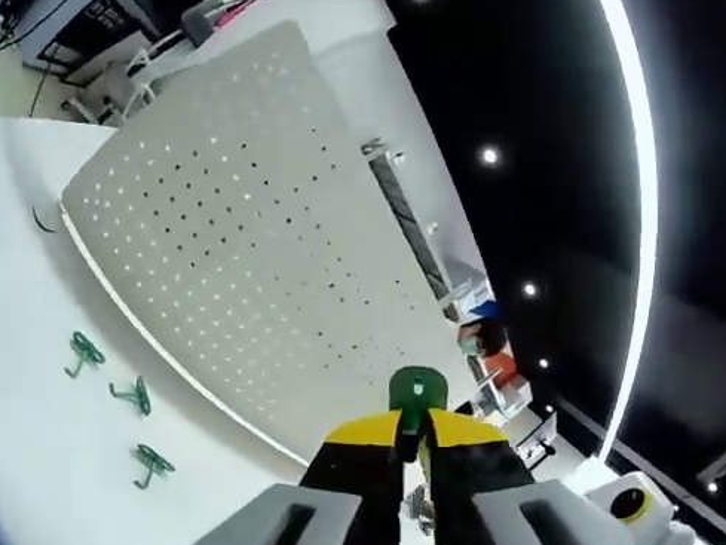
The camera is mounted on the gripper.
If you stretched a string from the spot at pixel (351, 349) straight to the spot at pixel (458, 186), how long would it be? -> Around 312.6 cm.
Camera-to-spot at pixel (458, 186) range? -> Around 320.8 cm.
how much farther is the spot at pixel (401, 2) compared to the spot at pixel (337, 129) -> Around 180.8 cm.
